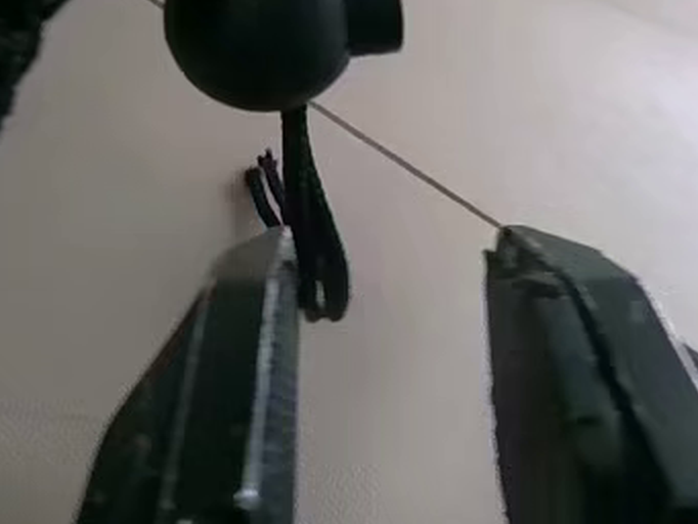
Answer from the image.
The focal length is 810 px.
Quick one: the surface at (494, 314) nearer the lens than the surface at (594, 9)?
yes

Hey, which is nearer the camera, the surface at (205, 220) or the surface at (158, 398)? Use a full sentence.
Looking at the surface at (205, 220) and the surface at (158, 398), what sits nearer the lens is the surface at (158, 398).

Compute the depth of the surface at (494, 215) in camera coordinates. No need to be exact. Use a full sentence.
The surface at (494, 215) has a depth from the camera of 0.19 m.

